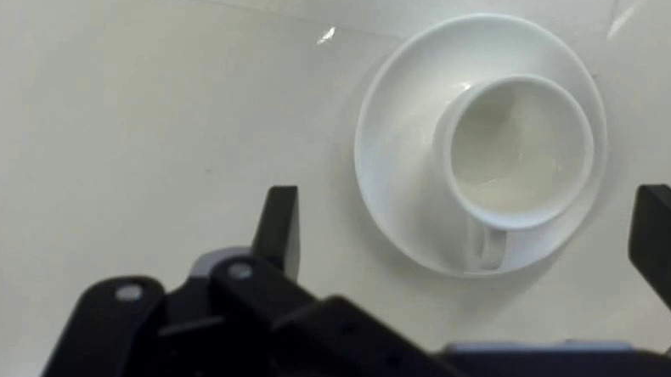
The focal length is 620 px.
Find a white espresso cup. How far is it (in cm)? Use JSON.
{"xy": [512, 151], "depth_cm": 29.9}
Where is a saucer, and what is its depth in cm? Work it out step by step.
Position in the image: (482, 47)
Edges: (365, 204), (596, 88)
Apparent size = √((596 − 365)² + (204 − 88)²) = 258 px
Actual size ≈ 12.5 cm
Distance from the camera = focal length × actual size ÷ apparent size = 620 × 12.5 ÷ 258 = 30.0 cm
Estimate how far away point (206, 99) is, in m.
0.281
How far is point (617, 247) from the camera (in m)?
0.323
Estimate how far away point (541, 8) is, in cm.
30.5
